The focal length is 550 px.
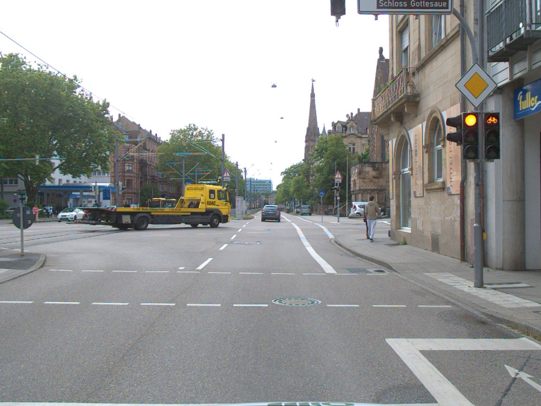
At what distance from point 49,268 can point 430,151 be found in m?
11.2

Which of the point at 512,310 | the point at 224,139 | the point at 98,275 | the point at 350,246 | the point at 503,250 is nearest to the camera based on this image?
the point at 512,310

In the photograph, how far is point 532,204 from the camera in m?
12.2

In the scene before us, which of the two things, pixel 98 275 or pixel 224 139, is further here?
pixel 224 139

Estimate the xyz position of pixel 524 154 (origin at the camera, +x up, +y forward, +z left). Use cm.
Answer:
(104, 1205, -566)

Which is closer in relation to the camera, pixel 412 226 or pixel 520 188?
pixel 520 188

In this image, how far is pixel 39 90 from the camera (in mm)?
65977

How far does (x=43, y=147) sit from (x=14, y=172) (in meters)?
10.6

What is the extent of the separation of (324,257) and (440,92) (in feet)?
18.7

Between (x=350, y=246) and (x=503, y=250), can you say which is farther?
(x=350, y=246)

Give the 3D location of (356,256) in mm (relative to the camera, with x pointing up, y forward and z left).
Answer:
(-1629, 17361, -2758)

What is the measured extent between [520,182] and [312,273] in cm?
501

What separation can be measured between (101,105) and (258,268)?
236 feet

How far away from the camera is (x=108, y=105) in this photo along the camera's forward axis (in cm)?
8011

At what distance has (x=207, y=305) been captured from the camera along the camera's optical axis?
8.04 metres

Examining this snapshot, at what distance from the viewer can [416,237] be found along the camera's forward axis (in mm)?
18136

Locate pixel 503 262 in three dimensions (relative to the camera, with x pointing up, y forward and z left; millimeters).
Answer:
(-1280, 12209, -5262)

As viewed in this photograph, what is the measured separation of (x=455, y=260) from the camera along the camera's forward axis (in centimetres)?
1357

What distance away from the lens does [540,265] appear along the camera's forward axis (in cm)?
1217

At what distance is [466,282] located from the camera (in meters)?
10.6

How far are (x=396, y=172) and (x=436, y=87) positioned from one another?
18.6ft

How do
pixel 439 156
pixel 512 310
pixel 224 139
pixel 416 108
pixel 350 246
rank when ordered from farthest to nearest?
pixel 224 139, pixel 350 246, pixel 416 108, pixel 439 156, pixel 512 310

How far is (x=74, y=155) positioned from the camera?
75.6 metres
